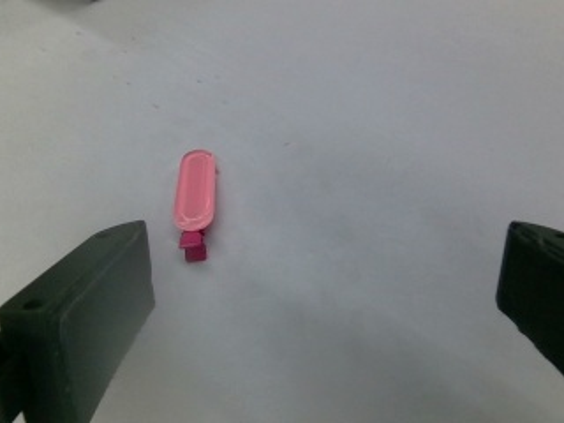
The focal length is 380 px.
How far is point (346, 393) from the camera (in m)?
0.12
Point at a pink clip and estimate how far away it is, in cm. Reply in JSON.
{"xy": [196, 180], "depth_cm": 15.9}
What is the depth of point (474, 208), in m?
0.16
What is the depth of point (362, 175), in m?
0.17
